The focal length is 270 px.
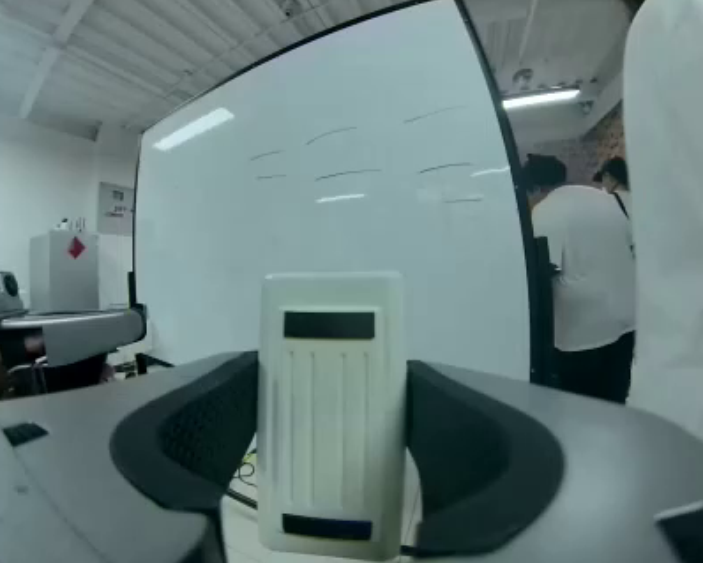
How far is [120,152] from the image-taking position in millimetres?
2126

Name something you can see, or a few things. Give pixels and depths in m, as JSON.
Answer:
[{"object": "white eraser", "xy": [331, 415], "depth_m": 0.083}]

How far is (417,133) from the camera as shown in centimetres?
44.0

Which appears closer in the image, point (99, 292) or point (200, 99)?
point (200, 99)

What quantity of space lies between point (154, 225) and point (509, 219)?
3.249ft

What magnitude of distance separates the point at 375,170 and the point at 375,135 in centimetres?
7.4

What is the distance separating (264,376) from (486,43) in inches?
101.07

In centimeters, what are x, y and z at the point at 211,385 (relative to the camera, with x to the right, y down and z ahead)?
(-4.2, 3.3, 7.5)

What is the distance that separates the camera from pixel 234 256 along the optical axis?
2.046 feet

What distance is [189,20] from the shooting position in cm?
105.2

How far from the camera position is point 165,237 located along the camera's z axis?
730 millimetres

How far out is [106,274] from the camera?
2239 mm

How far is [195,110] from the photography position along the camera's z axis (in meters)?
0.65

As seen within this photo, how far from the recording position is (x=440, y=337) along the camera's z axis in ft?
1.55

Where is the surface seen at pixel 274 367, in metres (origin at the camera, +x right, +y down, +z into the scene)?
(-0.025, 0.029, 0.086)

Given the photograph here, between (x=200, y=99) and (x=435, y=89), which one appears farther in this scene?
(x=200, y=99)

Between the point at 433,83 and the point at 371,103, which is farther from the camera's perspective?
the point at 371,103

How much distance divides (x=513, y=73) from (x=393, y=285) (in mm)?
3004
